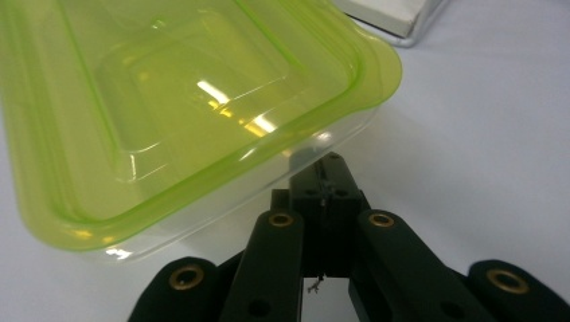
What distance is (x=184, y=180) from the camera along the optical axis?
104mm

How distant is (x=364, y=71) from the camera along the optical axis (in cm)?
13.6

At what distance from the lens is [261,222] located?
71 millimetres

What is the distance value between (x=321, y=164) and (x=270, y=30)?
0.108 meters

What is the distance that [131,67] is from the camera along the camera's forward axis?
0.162m

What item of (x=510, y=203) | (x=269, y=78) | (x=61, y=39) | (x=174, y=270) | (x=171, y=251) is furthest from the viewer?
(x=61, y=39)

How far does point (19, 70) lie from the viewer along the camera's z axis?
6.60 inches

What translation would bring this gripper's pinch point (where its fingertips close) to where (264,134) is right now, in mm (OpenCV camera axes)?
(-17, -18, 12)

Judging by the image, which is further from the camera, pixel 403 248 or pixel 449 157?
pixel 449 157

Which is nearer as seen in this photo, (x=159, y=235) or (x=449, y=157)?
(x=159, y=235)

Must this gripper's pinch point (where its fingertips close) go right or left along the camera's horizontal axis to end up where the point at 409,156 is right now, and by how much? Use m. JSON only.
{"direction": "right", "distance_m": 0.047}

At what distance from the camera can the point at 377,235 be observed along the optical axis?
6.5 centimetres

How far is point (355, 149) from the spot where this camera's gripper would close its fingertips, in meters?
0.028

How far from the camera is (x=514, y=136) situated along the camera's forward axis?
0.132 metres

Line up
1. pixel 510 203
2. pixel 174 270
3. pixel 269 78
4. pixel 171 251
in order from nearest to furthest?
1. pixel 174 270
2. pixel 171 251
3. pixel 510 203
4. pixel 269 78

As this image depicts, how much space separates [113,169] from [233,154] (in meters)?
0.053

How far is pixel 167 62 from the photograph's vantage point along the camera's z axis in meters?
0.162

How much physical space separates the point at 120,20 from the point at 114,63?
38mm

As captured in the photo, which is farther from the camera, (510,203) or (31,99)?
(31,99)

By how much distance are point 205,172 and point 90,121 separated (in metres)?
0.078

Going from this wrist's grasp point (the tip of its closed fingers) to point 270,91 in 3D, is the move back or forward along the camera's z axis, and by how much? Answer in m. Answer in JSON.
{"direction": "forward", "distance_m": 0.028}

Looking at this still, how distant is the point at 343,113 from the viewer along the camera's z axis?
11.8 centimetres

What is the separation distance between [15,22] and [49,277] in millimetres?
177

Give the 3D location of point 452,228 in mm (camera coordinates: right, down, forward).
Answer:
(66, 27, 115)

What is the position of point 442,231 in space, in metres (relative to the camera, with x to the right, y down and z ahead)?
(0.062, 0.028, 0.114)

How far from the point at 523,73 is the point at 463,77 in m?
0.030

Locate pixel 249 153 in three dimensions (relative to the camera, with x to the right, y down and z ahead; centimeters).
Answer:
(-1.2, -0.3, 10.4)
